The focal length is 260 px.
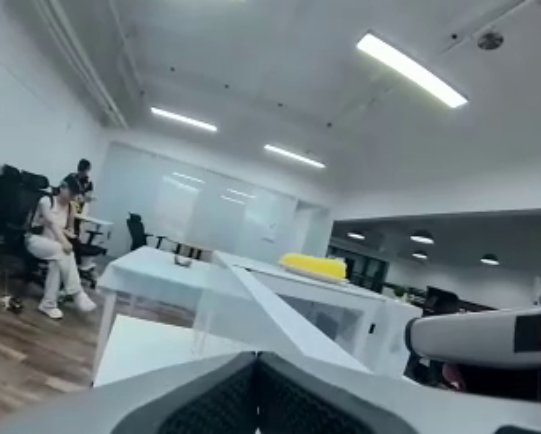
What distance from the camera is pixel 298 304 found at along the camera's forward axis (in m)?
0.712

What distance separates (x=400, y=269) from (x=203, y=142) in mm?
5196

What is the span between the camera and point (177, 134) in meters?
5.458

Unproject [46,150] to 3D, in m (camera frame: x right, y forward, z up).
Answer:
(-3.368, 3.217, 1.033)

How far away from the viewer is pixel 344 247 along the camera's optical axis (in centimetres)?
567.2

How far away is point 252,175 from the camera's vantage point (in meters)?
5.787

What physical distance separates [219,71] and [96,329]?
170.53 inches

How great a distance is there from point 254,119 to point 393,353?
18.202 feet

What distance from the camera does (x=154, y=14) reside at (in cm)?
311.2

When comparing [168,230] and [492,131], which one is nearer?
[492,131]

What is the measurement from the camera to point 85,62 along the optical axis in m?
2.803

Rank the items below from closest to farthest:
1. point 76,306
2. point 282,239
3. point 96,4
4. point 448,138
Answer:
point 76,306 < point 96,4 < point 448,138 < point 282,239

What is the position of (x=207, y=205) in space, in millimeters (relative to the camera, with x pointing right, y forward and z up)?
(-1339, 5505, 247)

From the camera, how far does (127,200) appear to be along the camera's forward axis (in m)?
5.083

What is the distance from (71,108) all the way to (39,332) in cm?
373.2

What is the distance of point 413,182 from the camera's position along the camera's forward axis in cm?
414.4

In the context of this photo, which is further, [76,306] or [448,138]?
[448,138]

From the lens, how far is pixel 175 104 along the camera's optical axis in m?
5.145

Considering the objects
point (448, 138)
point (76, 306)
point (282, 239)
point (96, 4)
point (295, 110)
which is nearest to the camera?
point (76, 306)

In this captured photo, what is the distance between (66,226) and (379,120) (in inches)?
191.98

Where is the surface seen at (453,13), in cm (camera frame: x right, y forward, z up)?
(184.2, 200.2, 202.8)

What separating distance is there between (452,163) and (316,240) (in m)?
3.087

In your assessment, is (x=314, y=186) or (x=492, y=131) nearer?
(x=492, y=131)
